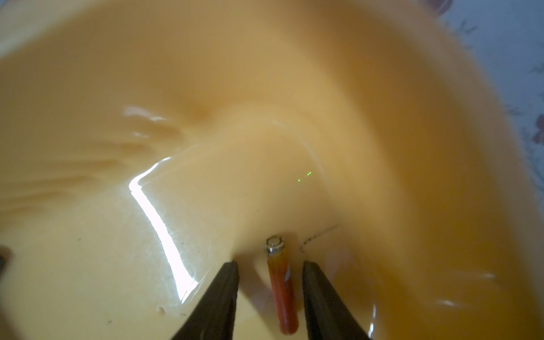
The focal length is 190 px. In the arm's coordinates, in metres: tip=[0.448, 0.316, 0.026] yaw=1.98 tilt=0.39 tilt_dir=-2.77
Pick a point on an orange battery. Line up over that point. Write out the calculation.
Orange battery: at (281, 288)
Where the gripper would land: (270, 275)
Error right in the image ≈ 0.006 m
Error up in the image ≈ -0.005 m
Image right, in the arm's axes = (cos(yaw), sin(yaw)) = (cos(1.98), sin(1.98)) = (-0.398, 0.917)
Image up, in the arm's axes = (-sin(yaw), cos(yaw)) = (-0.917, -0.398)
Move = error right × image right + error up × image up = 0.006 × (-0.398, 0.917) + (-0.005) × (-0.917, -0.398) = (0.002, 0.007) m
Target = tip + move = (0.448, 0.316) + (0.002, 0.007) = (0.450, 0.323) m
Length of the move = √(0.002² + 0.007²) = 0.007 m
Lined up already (within 0.02 m)? 0.007 < 0.02, so yes
